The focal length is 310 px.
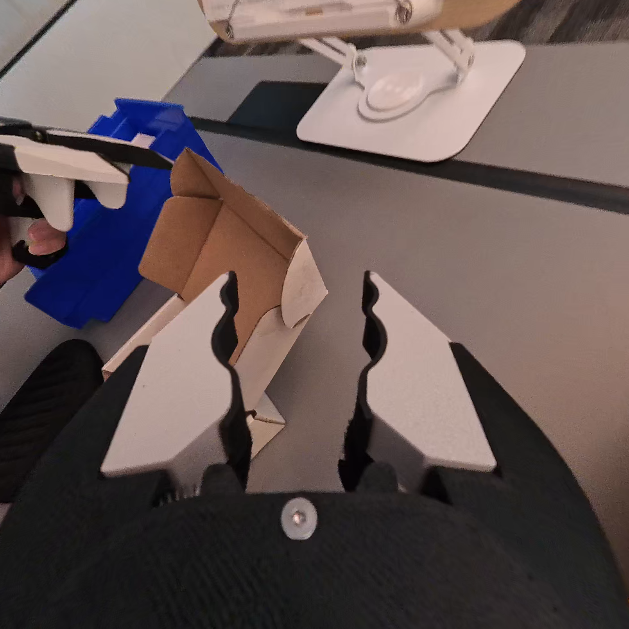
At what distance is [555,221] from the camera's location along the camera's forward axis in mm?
246

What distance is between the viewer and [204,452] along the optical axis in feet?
0.221

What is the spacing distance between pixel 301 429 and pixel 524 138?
321 mm

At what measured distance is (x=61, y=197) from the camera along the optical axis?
0.688ft

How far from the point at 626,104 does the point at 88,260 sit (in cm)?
53.9

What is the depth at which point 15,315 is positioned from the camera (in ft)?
1.735

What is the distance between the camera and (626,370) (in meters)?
0.198

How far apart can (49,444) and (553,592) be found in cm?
45.7

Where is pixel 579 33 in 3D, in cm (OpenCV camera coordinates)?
(99.4, -106.1, 117.3)

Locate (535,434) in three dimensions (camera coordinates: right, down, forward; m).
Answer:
(0.047, 0.025, 0.070)

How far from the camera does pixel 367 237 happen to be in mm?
308

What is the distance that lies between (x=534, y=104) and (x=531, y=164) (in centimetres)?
7.3

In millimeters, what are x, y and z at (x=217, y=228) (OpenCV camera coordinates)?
(-82, -72, 257)

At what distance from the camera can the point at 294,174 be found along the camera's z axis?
38.7 centimetres

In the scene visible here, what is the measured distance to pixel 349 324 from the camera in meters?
0.280

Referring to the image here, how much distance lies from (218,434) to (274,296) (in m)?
0.146

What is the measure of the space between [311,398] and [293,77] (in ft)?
1.623

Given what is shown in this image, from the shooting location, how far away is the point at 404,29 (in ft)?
0.679
